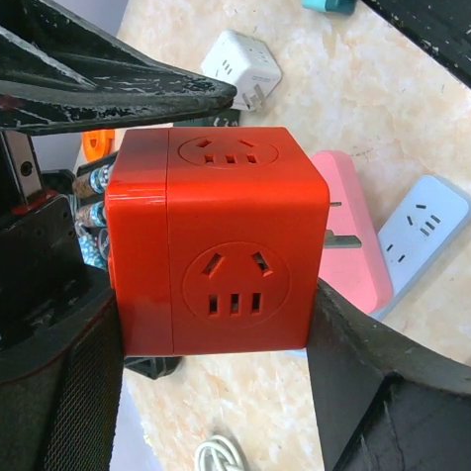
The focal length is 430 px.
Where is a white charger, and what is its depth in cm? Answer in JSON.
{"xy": [238, 62], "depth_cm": 41.8}
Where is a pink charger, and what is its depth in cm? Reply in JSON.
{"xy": [351, 270], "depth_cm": 33.7}
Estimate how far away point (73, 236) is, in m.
0.19
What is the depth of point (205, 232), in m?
0.11
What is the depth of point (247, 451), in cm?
54.3
